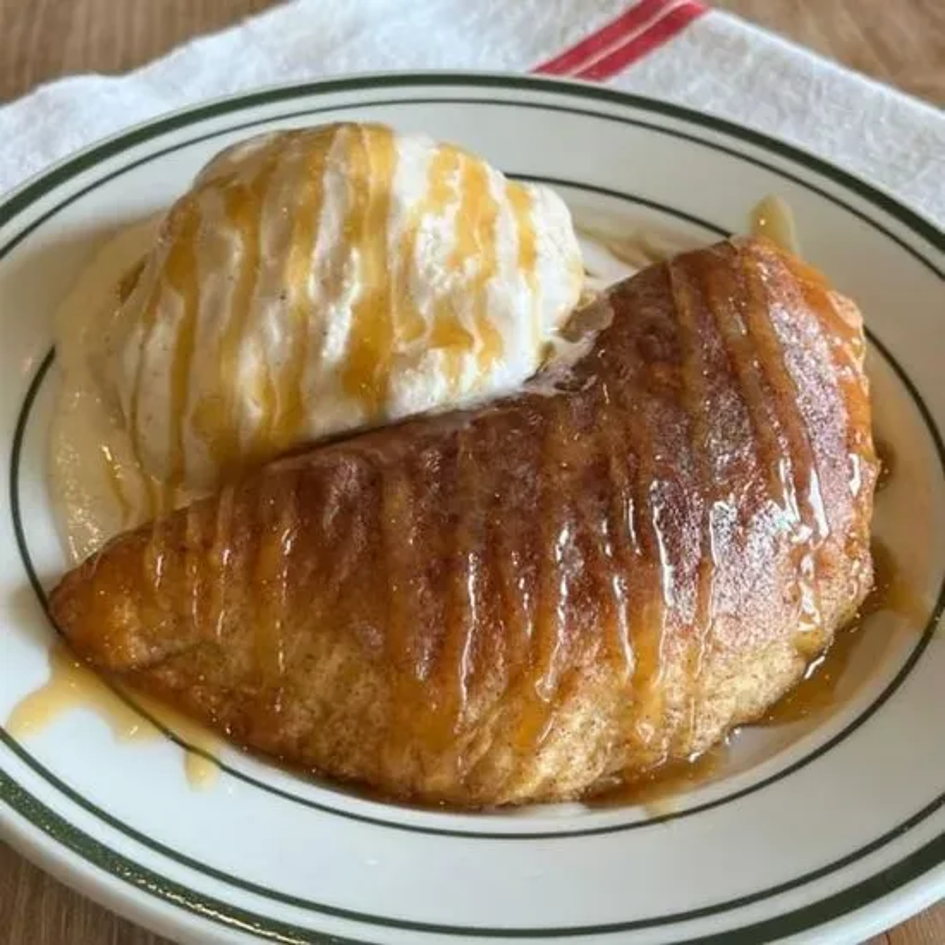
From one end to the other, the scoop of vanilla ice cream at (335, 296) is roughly 85mm.
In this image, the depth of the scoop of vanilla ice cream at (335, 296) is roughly 361mm.
